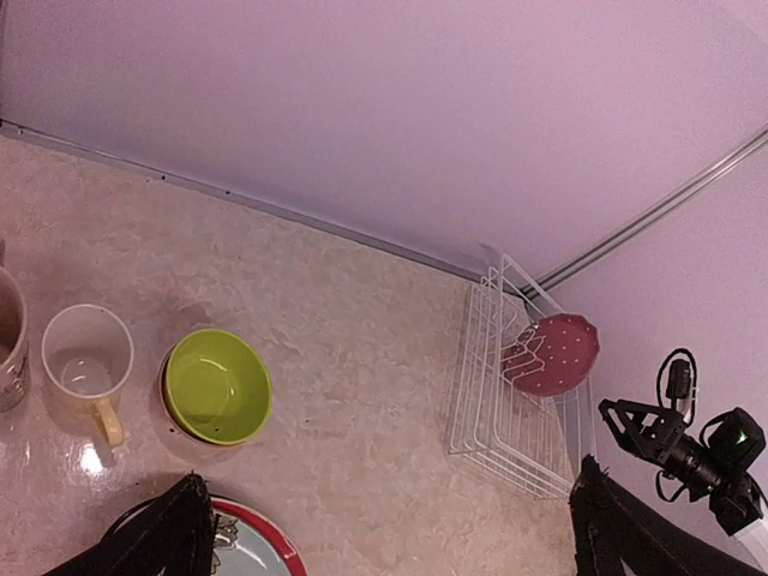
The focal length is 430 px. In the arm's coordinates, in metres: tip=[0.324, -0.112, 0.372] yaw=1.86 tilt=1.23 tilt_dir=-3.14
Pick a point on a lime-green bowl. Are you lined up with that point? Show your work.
Lime-green bowl: pixel (217, 377)
Where the gripper would land, going straight down: (153, 533)
Error right in the image ≈ 0.031 m
Error up in the image ≈ 0.169 m
Image right, in the arm's axes = (cos(yaw), sin(yaw)) = (cos(1.86), sin(1.86)) = (-0.285, 0.958)
Image up, in the arm's axes = (-sin(yaw), cos(yaw)) = (-0.958, -0.285)
Move = error right · image right + error up · image up = 0.031 · (-0.285, 0.958) + 0.169 · (-0.958, -0.285) = (-0.171, -0.018) m
Target = tip + move = (0.324, -0.112) + (-0.171, -0.018) = (0.153, -0.130) m
Length of the move = √((-0.171)² + (-0.018)²) = 0.172 m
Lined up (within 0.02 m)? 0.172 ≥ 0.02, so no
